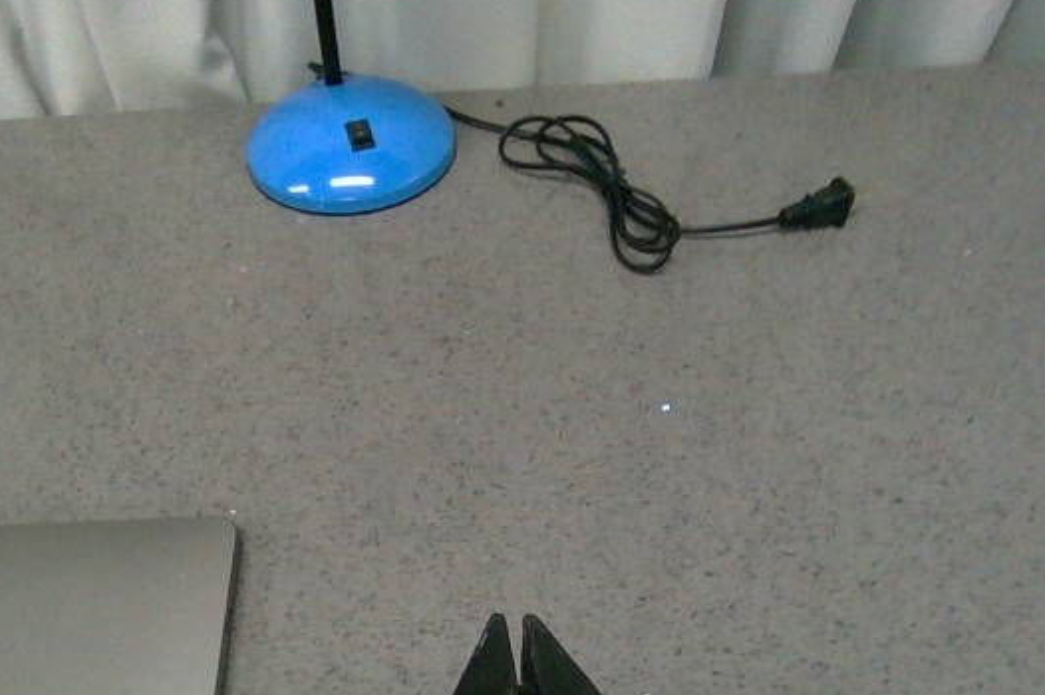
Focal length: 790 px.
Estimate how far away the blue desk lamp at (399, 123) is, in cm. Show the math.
True span ≈ 10.9 cm
Edge pixels: (304, 87), (453, 144)
Span in pixels = √((453 - 304)² + (144 - 87)²) = 160 px
Distance from the camera = focal length · true span / span in pixels = 790 · 10.9 / 160 = 53.8 cm
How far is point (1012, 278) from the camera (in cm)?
42.5
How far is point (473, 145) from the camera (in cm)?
53.1
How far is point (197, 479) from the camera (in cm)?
37.6
